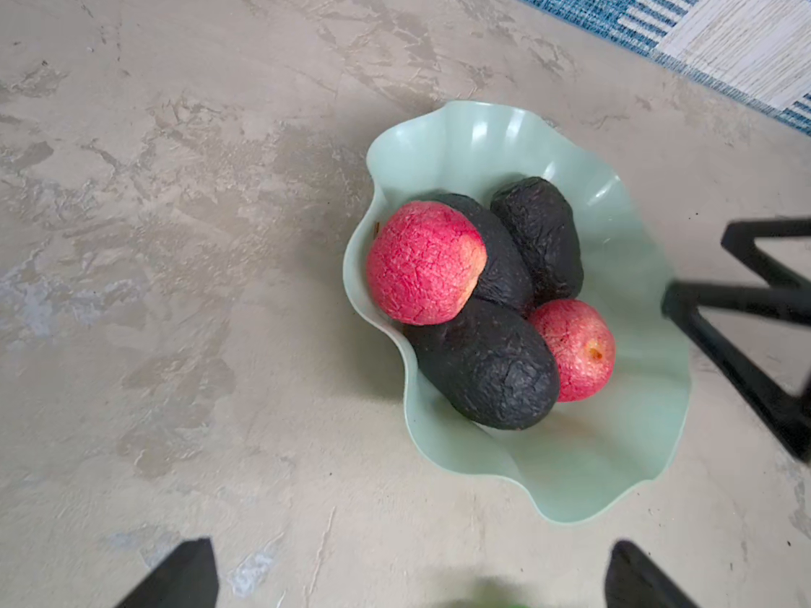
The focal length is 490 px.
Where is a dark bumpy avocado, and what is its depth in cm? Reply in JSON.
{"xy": [484, 357], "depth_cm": 24.7}
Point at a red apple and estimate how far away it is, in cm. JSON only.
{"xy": [575, 333], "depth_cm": 28.8}
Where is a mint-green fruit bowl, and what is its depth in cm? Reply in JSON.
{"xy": [600, 447], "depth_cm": 28.3}
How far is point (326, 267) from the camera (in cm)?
28.7
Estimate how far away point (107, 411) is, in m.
0.216
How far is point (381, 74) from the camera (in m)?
0.368
